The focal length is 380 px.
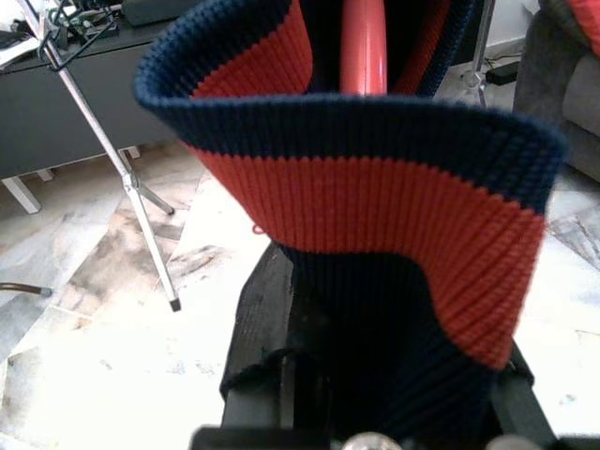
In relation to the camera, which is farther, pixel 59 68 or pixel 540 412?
pixel 59 68

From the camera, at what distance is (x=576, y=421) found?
0.73 meters

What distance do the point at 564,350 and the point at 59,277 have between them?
1383 millimetres

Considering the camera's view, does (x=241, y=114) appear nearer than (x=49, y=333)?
Yes

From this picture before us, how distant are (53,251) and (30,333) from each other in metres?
0.33

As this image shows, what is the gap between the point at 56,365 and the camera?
94.6 cm

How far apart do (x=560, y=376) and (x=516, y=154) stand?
3.168 ft

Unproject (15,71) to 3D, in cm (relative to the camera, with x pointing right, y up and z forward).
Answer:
(-80.9, 42.1, 107.4)

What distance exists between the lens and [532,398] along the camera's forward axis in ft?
0.22

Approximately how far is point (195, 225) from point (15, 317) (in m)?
0.56

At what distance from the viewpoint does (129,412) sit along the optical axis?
83.7 centimetres

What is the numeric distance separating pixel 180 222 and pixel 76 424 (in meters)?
0.65

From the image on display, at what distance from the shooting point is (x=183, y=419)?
0.81 metres

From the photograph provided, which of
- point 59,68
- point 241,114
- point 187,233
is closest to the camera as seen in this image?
point 241,114

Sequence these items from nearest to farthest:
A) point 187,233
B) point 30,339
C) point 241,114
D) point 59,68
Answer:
point 241,114 → point 59,68 → point 30,339 → point 187,233

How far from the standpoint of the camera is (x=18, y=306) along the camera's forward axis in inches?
43.50

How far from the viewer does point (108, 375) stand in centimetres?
90.8

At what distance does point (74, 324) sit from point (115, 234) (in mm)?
351

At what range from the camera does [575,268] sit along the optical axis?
97.7cm

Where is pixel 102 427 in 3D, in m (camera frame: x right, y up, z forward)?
(-0.431, -0.454, 0.821)

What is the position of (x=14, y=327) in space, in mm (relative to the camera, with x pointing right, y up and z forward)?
(-794, -300, 1048)

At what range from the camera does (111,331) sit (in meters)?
1.00
